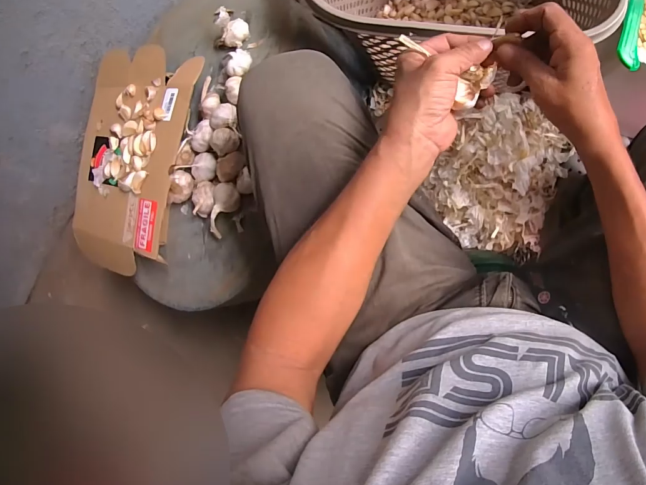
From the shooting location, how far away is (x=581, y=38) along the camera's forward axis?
0.227 m

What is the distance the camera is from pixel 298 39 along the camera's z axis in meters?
0.557

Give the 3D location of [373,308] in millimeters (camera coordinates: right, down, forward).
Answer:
(50, 67, 383)

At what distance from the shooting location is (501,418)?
0.716 ft

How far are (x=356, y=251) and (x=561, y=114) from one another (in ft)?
0.701

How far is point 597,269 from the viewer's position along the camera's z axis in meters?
0.331

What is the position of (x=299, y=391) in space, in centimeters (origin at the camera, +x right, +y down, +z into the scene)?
(-2.6, 12.8, 32.1)

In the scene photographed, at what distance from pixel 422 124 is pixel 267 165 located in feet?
0.508

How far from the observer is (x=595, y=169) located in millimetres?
270

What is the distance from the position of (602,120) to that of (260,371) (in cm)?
36.7

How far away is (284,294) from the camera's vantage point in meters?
0.341

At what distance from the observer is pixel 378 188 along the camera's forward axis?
1.074 feet

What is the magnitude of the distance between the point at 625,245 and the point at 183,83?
61.2 cm

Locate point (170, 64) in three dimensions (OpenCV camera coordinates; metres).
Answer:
(-0.302, -0.318, 0.613)

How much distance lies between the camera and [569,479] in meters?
0.158

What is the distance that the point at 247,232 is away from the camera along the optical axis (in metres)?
0.602
